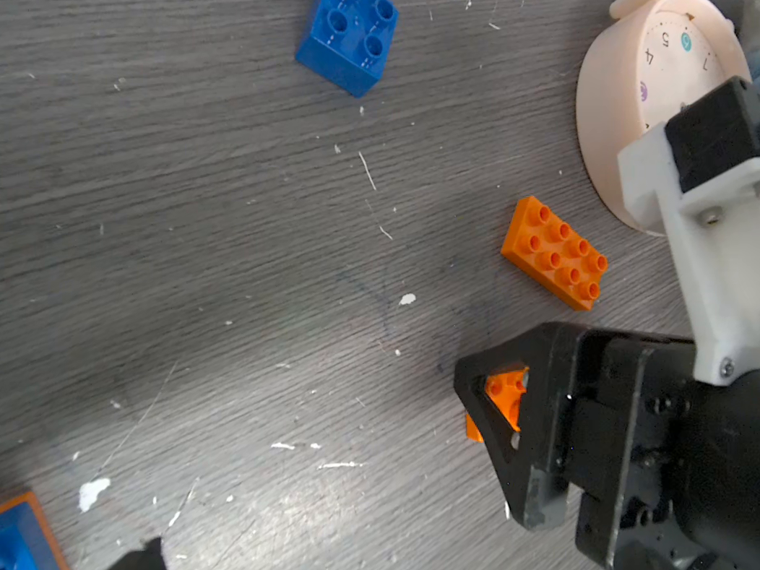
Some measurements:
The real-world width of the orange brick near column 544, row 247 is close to 1.2 in.
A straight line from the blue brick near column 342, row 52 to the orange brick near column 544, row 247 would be 5.3 in long.
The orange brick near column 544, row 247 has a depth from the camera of 9.9 in.
